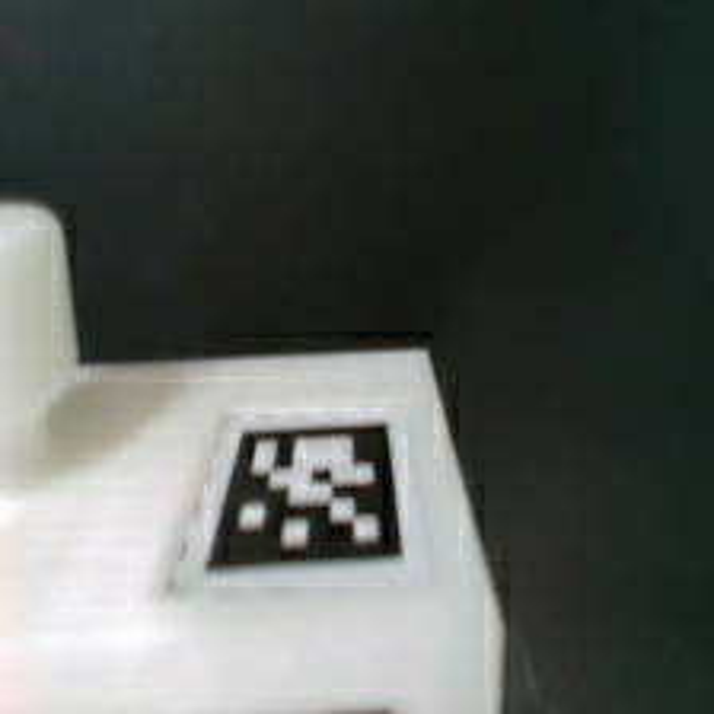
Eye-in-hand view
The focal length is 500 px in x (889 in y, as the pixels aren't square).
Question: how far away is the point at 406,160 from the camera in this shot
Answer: 10.5 cm

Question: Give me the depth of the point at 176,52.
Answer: 9.9 cm

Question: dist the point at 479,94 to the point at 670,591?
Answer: 8.3 cm

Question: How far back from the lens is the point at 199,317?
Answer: 10.7 cm

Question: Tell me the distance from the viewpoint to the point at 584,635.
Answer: 12.4 cm

